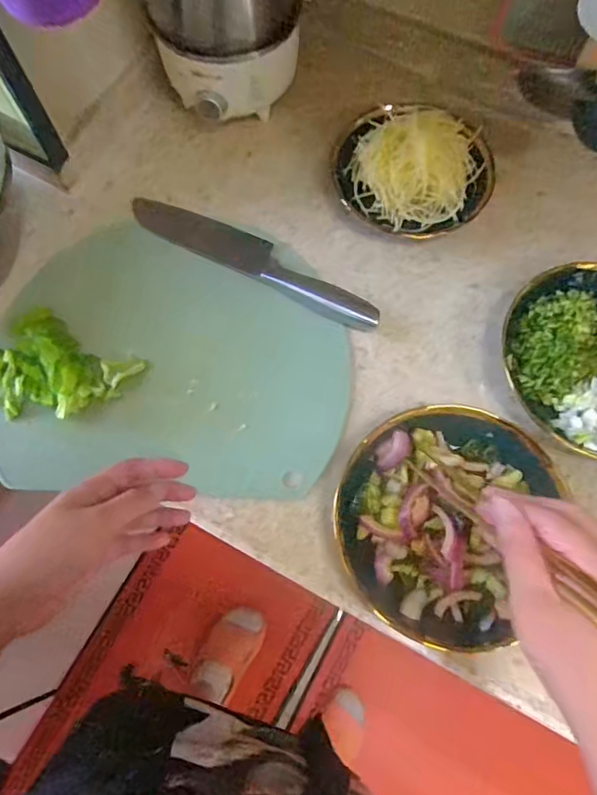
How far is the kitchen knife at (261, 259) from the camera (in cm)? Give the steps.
Opposite edges: (132, 200), (379, 318)
True size across the line of sight ≈ 27.7 cm
Apparent size = √((379 - 132)² + (318 - 200)²) = 274 px
Focal length ≈ 530 px
Distance from the camera = focal length × true size / apparent size = 530 × 27.7 / 274 = 53.6 cm
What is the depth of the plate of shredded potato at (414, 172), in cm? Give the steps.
Opposite edges: (334, 172), (495, 172)
True size across the line of sight ≈ 17.0 cm
Apparent size = 495 - 334 = 161 px
Distance from the camera = focal length × true size / apparent size = 530 × 17.0 / 161 = 56.0 cm
